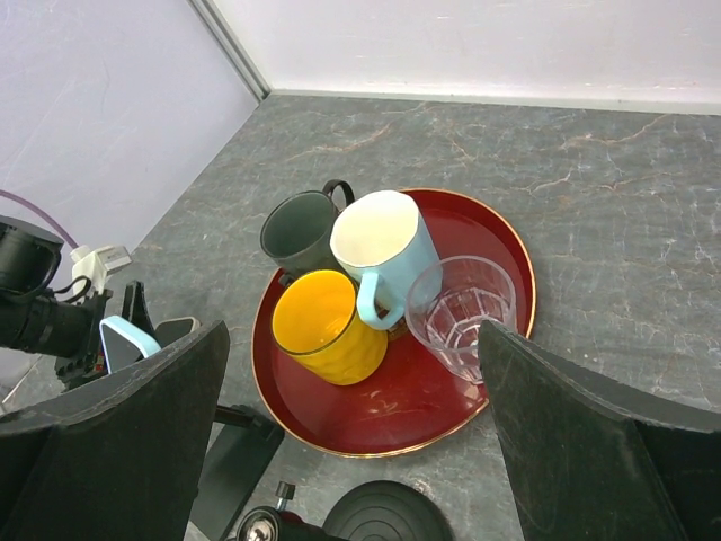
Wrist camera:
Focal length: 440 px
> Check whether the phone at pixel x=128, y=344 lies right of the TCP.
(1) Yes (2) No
(2)
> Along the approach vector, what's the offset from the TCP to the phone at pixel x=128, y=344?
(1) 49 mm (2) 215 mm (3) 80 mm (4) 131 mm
(3)
